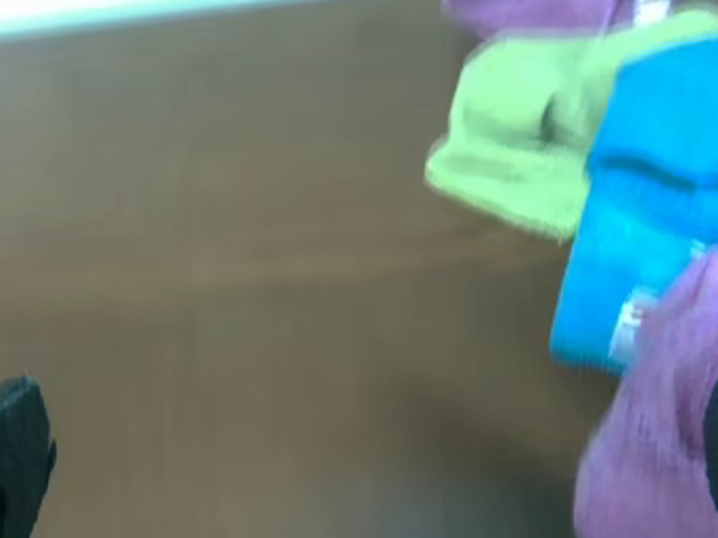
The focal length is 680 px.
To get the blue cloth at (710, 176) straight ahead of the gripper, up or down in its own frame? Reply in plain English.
In the tool frame, the vertical direction toward the blue cloth at (710, 176) is down.
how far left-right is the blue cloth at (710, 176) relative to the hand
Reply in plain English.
Centering the tool tip on the blue cloth at (710, 176) calls for a sideways translation of 15.6cm to the right.
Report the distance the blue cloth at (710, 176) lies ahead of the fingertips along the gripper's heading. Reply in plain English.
In the pointing direction, the distance still to close between the jaws and the blue cloth at (710, 176) is 21.2cm.
